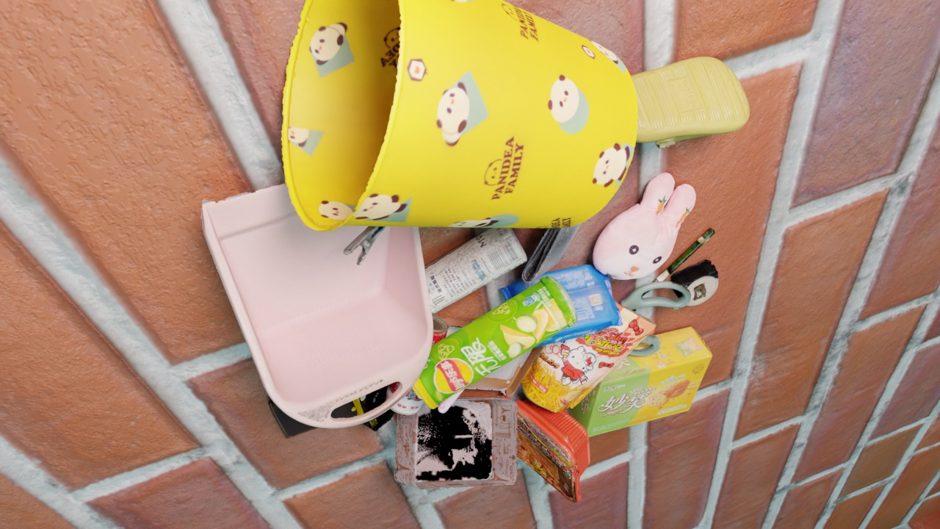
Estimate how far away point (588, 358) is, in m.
0.980
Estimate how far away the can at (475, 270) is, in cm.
83.6
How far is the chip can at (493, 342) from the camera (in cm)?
84.1
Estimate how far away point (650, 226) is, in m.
0.875
